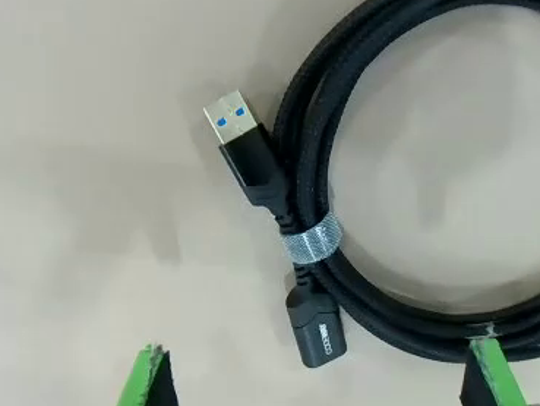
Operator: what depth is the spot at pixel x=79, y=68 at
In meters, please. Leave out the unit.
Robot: 0.149
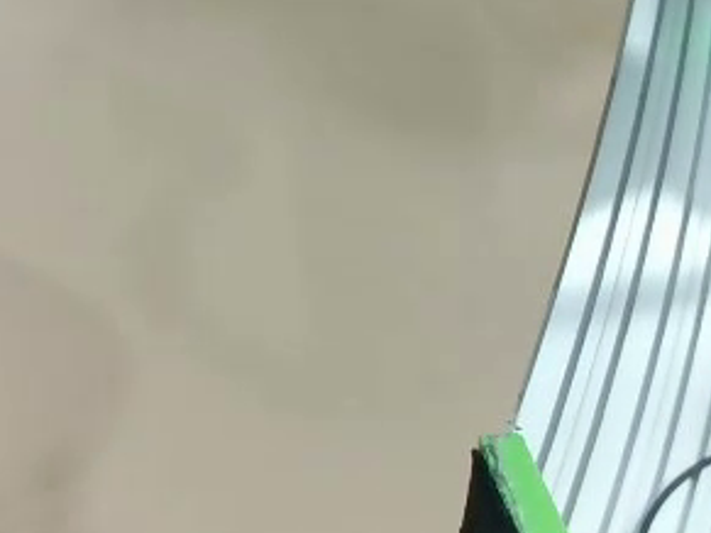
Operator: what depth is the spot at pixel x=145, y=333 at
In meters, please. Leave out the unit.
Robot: 0.400
